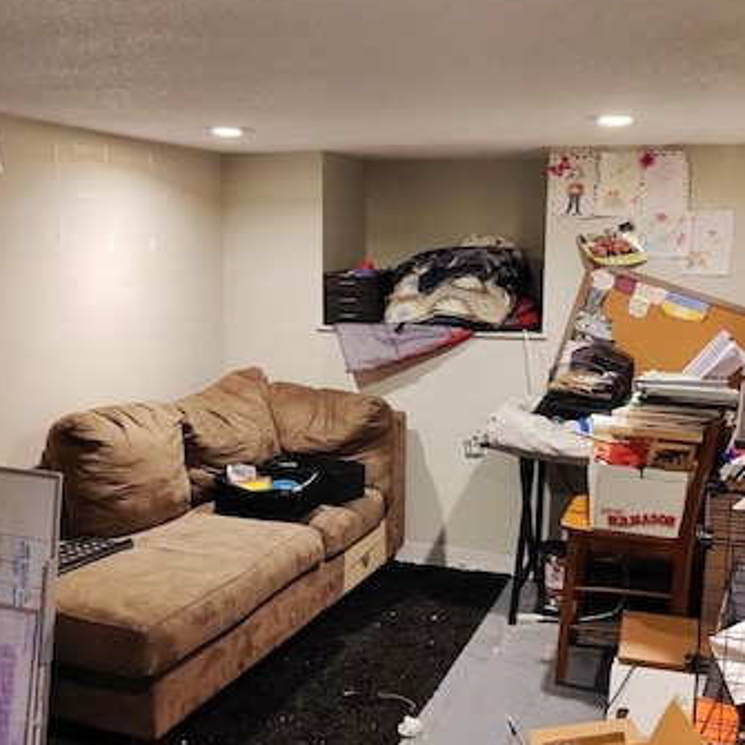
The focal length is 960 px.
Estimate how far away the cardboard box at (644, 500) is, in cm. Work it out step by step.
Edges: (588, 497), (686, 497)
Real span ≈ 32.6 cm
Apparent span = 686 - 588 = 98 px
Distance from the camera = focal length · real span / apparent span = 960 · 32.6 / 98 = 319.3 cm
